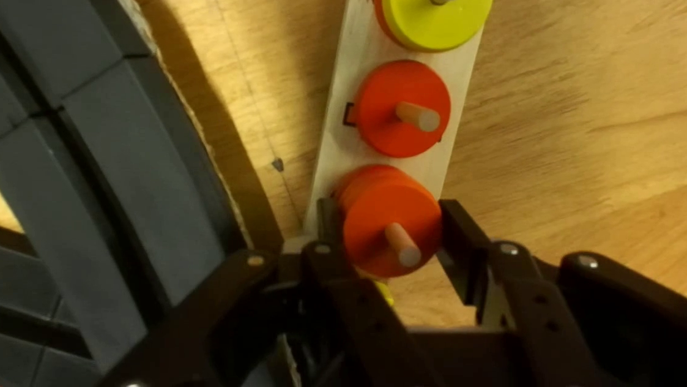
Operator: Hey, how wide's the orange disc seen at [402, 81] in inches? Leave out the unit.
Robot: 1.4
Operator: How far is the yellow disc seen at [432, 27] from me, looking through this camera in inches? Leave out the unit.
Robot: 5.8
